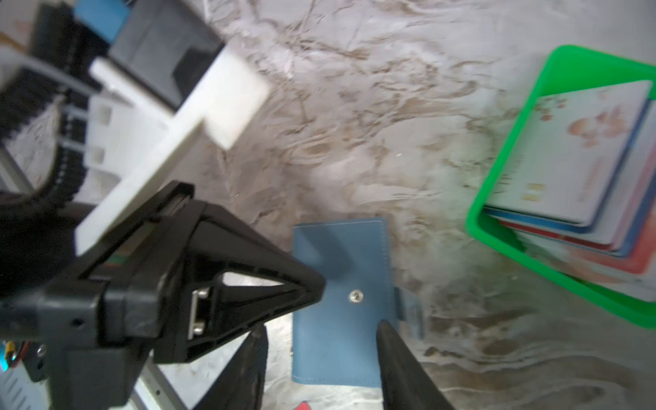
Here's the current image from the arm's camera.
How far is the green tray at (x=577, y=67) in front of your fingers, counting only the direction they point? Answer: For the fingertips to be even with the green tray at (x=577, y=67), the arm must advance 10.7 centimetres.
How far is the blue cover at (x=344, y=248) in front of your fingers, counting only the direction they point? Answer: For the fingertips to be even with the blue cover at (x=344, y=248), the arm must advance 7.7 centimetres.
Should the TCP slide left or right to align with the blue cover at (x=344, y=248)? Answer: Aligning the TCP with the blue cover at (x=344, y=248) requires a shift to the right.
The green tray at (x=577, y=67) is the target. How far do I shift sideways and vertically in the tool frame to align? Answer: The sideways and vertical offset from the gripper's axis to the green tray at (x=577, y=67) is 16.2 centimetres to the right and 9.5 centimetres up.
